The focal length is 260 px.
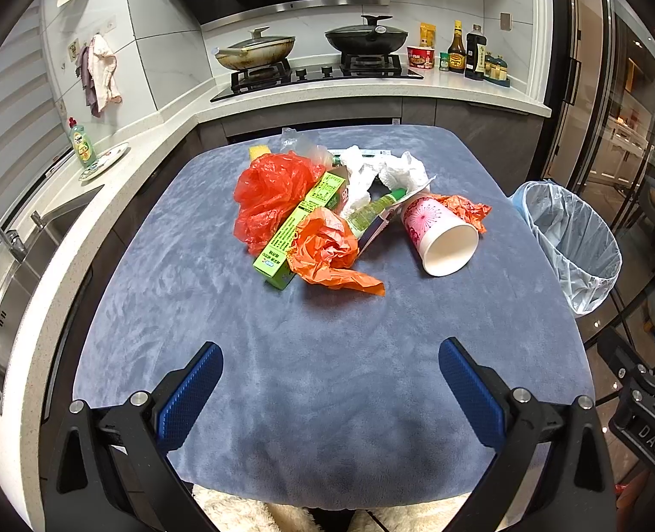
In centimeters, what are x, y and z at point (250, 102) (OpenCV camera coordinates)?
(-24.0, -50.6, 68.2)

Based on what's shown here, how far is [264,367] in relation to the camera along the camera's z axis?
23.8 cm

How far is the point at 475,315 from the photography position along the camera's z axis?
9.59 inches

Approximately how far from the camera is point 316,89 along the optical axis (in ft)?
2.178

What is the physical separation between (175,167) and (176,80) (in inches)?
19.22

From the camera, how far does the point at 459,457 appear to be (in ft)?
0.525

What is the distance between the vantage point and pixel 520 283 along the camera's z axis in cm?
25.7

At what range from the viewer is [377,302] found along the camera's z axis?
270mm

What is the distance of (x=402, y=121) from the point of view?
0.758 metres

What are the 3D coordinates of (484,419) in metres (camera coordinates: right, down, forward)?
(0.053, 0.052, 0.066)

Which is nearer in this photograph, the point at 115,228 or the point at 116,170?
the point at 115,228

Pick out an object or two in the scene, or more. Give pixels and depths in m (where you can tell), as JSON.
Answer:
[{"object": "pink paper cup", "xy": [442, 240], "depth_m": 0.251}, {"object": "blue-grey plush tabletop", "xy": [328, 371], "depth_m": 0.230}, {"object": "long green cardboard box", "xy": [300, 223]}, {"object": "crumpled red plastic bag", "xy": [270, 191], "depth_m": 0.269}, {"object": "crinkled orange plastic bag", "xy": [328, 251]}]

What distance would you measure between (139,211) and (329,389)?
0.557 meters

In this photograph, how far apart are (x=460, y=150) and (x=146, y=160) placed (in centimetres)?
70.9

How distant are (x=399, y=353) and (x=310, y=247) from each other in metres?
0.128

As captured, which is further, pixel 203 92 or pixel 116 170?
pixel 203 92

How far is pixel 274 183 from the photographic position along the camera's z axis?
26.1 centimetres

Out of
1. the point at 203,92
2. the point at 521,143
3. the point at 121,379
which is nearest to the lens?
the point at 121,379
